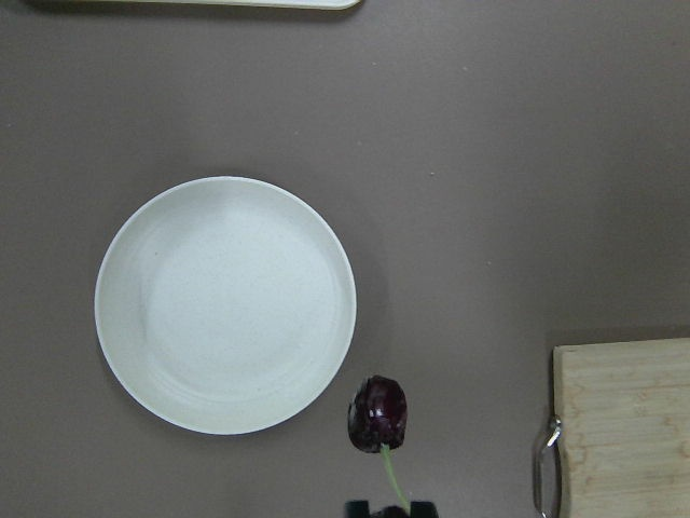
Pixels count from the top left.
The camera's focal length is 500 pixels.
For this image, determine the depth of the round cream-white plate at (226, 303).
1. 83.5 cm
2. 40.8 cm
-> 2
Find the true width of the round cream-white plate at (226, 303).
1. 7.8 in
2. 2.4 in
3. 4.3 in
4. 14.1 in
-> 1
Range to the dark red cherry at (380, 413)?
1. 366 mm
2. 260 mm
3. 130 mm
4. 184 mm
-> 4
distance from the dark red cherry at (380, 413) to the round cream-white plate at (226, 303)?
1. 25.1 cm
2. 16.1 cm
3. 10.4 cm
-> 1
